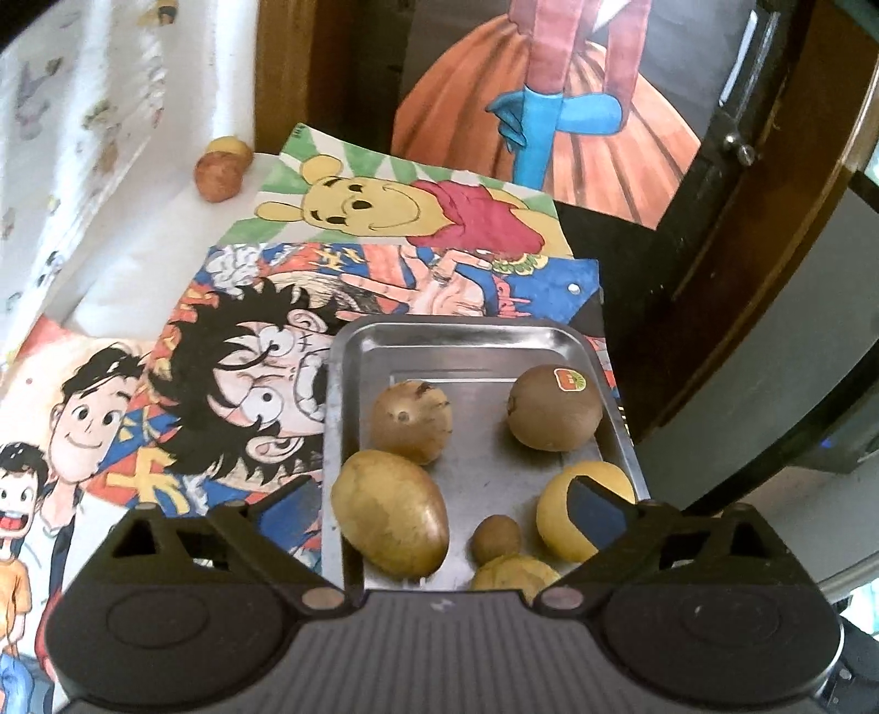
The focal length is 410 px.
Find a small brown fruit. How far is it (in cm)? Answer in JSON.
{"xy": [410, 420], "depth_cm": 22.5}
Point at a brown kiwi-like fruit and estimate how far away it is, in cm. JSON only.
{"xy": [554, 405], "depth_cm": 23.8}
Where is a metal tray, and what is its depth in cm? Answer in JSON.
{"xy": [483, 474], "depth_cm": 25.0}
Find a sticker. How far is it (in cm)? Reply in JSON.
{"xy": [569, 380], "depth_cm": 24.2}
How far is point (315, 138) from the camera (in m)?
0.46
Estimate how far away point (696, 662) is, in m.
0.04
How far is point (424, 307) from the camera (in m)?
0.33
